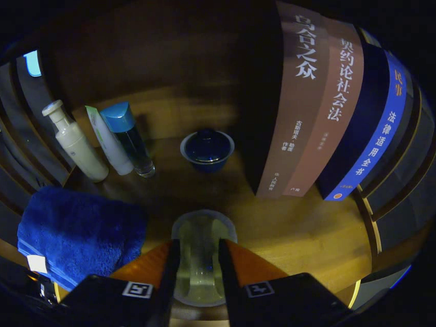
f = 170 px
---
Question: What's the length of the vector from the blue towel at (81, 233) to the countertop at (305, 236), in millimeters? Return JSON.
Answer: {"answer_mm": 268}

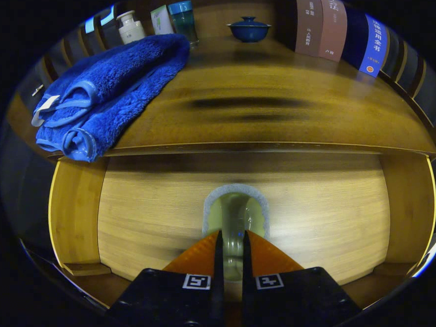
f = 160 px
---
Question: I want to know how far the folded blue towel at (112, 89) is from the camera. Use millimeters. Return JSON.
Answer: {"answer_mm": 85}

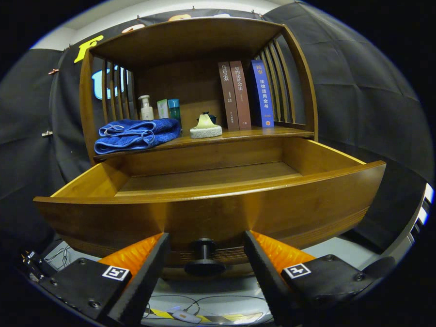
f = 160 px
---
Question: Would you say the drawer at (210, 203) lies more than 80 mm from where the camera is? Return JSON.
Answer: {"answer": true}

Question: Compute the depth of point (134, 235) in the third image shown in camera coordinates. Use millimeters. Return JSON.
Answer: {"answer_mm": 125}

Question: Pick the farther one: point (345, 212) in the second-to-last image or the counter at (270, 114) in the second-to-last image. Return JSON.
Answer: {"answer": "point (345, 212) in the second-to-last image"}

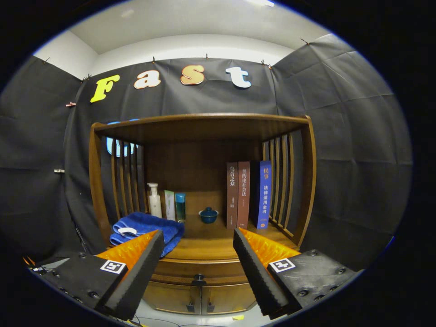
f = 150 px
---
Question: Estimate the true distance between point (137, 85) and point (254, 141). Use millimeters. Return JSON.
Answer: {"answer_mm": 1172}

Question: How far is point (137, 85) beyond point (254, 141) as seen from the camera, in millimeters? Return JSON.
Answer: {"answer_mm": 352}

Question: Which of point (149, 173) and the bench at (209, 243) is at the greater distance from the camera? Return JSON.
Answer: {"answer": "point (149, 173)"}

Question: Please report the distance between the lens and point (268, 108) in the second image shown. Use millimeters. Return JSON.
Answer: {"answer_mm": 99}

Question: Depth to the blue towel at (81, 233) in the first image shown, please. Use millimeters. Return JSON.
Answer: {"answer_mm": 120}

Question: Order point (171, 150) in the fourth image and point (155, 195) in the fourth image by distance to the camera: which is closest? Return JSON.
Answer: {"answer": "point (155, 195) in the fourth image"}

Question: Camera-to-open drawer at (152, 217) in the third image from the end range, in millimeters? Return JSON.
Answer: {"answer_mm": 202}

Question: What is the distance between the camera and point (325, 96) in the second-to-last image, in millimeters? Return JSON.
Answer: {"answer_mm": 692}

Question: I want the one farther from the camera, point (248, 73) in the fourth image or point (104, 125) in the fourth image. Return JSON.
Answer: {"answer": "point (248, 73) in the fourth image"}

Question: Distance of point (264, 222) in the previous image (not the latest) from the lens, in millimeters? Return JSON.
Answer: {"answer_mm": 131}

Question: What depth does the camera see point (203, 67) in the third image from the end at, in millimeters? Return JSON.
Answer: {"answer_mm": 144}

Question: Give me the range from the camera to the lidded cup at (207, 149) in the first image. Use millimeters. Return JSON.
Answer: {"answer_mm": 225}

